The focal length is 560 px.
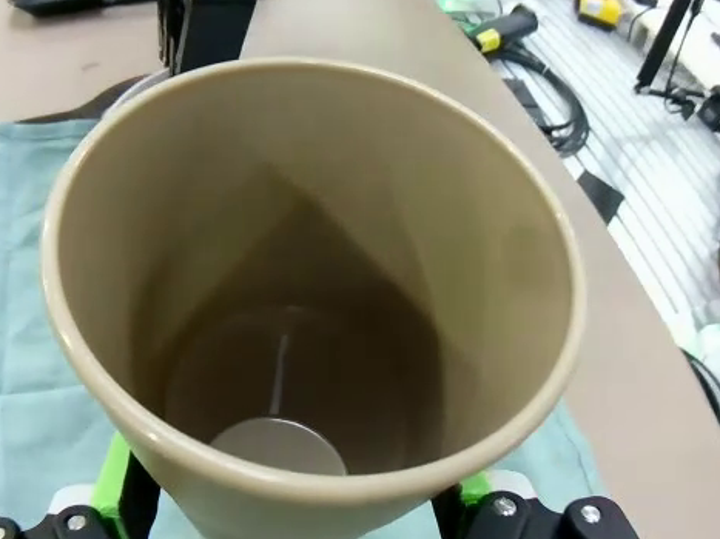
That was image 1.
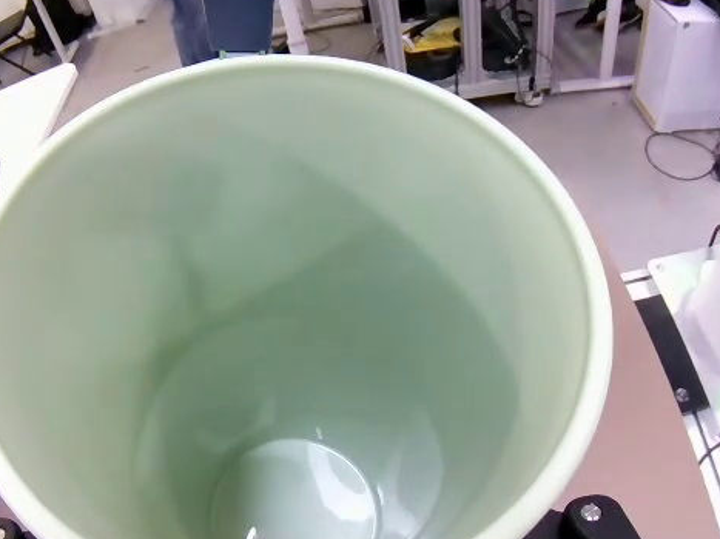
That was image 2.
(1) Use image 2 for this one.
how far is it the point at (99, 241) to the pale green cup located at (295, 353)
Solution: 7.0 cm
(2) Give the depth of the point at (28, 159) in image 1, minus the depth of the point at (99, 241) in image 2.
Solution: 21.7 cm
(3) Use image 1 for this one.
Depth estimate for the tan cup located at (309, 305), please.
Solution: 16.0 cm
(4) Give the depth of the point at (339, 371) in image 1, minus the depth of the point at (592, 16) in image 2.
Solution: -201.2 cm
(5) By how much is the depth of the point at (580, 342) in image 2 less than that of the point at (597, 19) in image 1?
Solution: 83.6 cm
